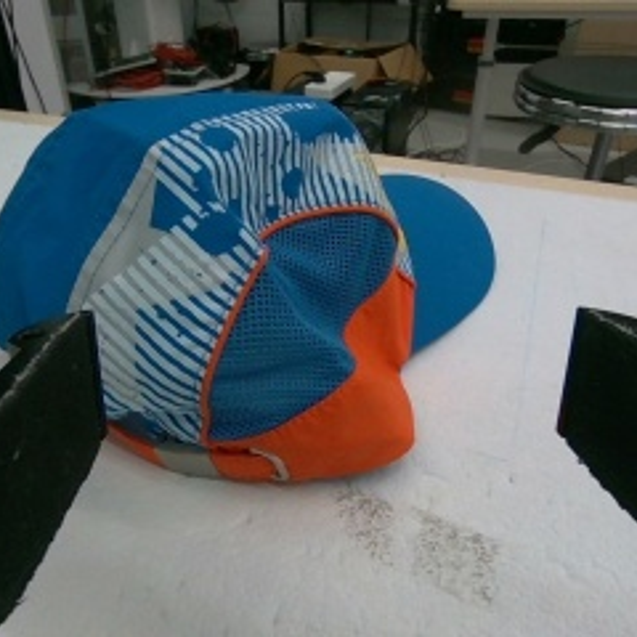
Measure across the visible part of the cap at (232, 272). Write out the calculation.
True span ≈ 13.5 cm
Opposite edges: (143, 454), (317, 102)
Apparent span = √((317 − 143)² + (454 − 102)²) = 393 px
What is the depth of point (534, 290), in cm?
28.4
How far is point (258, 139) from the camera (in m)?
0.18
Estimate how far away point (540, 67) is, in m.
1.00
